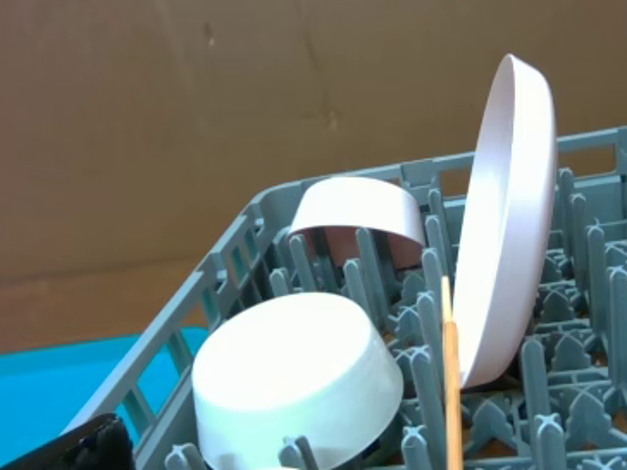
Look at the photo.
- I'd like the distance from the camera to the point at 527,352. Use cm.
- Roughly 25 cm.
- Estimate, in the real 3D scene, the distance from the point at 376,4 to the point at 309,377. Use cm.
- ~40 cm
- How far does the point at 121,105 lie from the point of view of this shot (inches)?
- Around 26 in.
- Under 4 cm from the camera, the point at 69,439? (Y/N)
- N.
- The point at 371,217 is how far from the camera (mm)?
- Depth: 422 mm.
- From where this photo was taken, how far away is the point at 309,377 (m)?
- Somewhere near 0.27 m.
